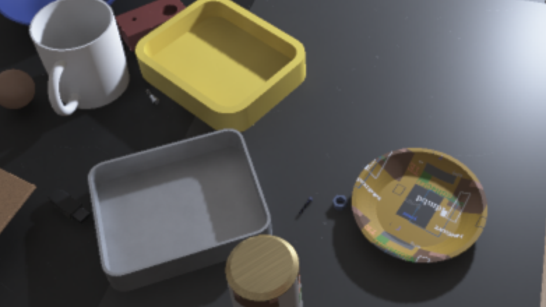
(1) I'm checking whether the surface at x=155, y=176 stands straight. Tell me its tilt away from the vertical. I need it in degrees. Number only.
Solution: 90
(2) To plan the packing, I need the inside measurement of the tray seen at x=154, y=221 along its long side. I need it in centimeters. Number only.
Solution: 14.8
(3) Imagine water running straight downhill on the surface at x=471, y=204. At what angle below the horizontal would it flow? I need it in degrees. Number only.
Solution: 35
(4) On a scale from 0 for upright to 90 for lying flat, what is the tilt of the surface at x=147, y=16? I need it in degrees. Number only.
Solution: 90
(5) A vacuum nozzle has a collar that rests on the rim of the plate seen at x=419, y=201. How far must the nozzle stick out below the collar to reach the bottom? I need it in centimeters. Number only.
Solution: 1.4
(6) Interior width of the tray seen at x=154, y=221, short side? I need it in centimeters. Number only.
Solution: 12.4
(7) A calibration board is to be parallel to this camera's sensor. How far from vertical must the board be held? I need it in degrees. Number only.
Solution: 52
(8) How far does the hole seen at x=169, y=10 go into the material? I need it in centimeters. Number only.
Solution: 1.1
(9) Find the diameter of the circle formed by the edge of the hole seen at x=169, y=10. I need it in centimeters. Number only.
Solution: 2.0
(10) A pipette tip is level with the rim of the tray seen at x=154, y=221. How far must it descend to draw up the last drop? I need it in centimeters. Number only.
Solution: 2.6
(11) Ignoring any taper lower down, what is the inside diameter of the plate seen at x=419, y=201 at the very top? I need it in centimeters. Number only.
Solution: 12.1
